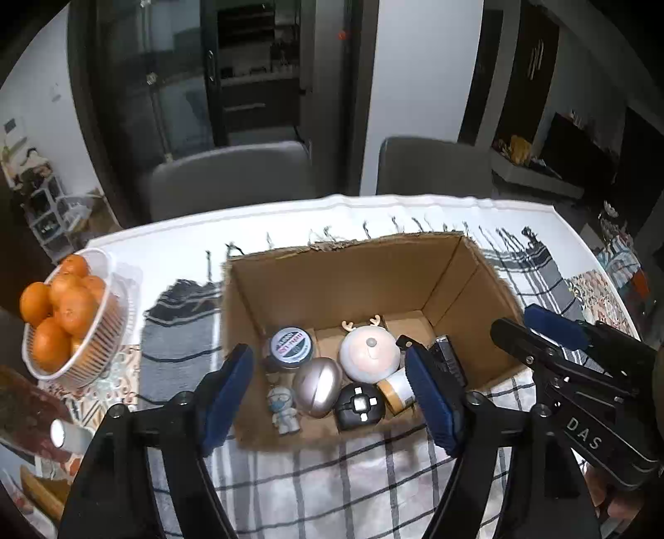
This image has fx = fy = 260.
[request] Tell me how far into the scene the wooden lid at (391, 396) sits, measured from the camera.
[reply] The wooden lid at (391, 396) sits about 236 millimeters away.
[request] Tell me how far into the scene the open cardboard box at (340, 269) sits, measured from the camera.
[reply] The open cardboard box at (340, 269) sits about 236 millimeters away.
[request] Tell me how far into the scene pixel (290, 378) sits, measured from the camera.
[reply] Pixel (290, 378) sits about 276 millimeters away.
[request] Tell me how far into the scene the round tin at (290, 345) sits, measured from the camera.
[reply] The round tin at (290, 345) sits about 274 millimeters away.
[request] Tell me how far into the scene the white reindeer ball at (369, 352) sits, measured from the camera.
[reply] The white reindeer ball at (369, 352) sits about 270 millimeters away.
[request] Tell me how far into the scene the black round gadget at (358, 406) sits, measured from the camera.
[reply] The black round gadget at (358, 406) sits about 236 millimeters away.
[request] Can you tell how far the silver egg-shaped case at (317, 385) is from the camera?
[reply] Maybe 237 millimeters.
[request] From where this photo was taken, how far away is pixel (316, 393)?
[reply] Looks like 234 millimeters.
